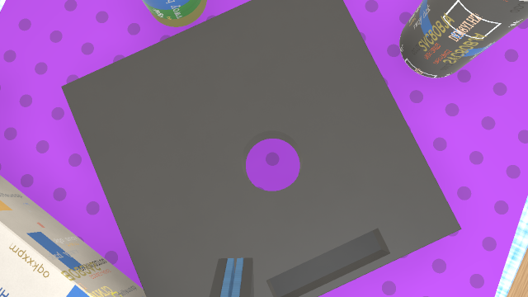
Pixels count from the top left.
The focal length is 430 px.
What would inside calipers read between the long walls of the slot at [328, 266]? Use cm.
1.8

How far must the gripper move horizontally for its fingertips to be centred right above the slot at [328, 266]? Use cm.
4.8

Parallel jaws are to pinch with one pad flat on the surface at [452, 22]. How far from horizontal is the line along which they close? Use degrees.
0

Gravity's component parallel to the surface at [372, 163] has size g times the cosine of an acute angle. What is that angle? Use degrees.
90

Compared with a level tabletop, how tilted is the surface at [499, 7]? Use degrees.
90

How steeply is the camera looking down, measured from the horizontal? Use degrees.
82

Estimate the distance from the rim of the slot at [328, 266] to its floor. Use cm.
2.5

